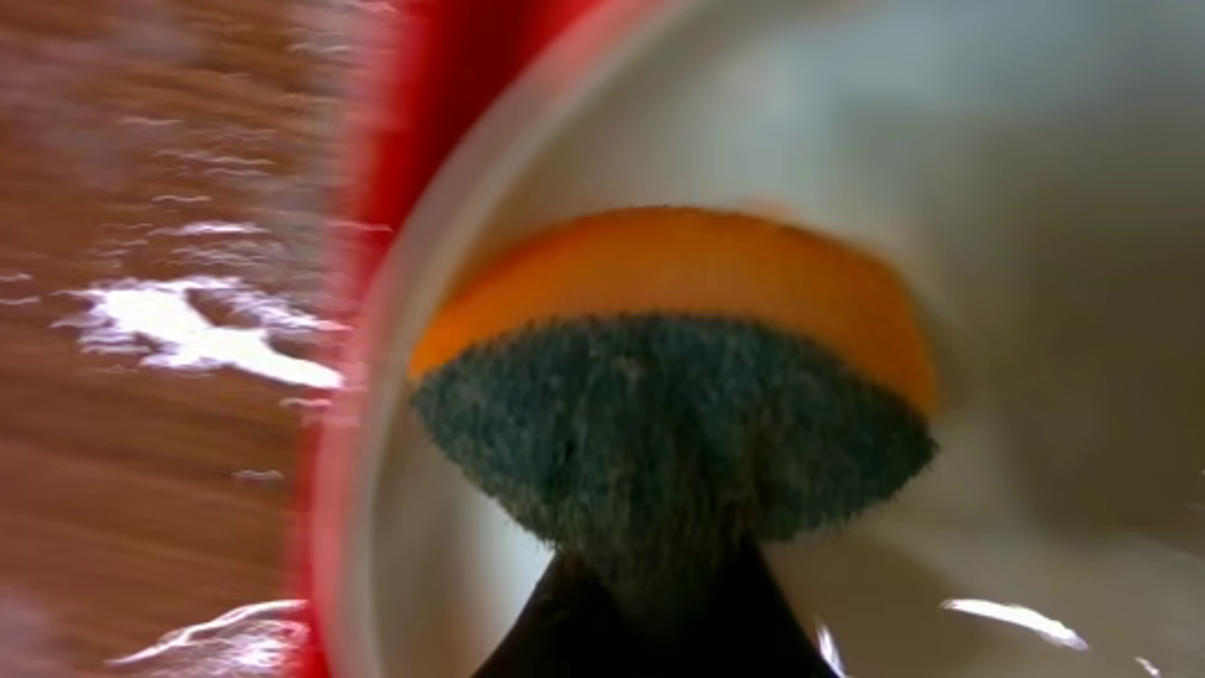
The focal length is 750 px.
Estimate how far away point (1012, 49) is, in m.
0.09
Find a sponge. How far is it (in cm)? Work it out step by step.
Pixel: (671, 370)
Opposite edges: (502, 504), (873, 258)
Size in the image = √((873 − 502)² + (504 − 258)²) = 445 px
Real size ≈ 5.6 cm
Depth = focal length × real size / size in the image = 750 × 5.6 / 445 = 9.4 cm
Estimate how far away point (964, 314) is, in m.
0.10
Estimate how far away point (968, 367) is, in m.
0.10
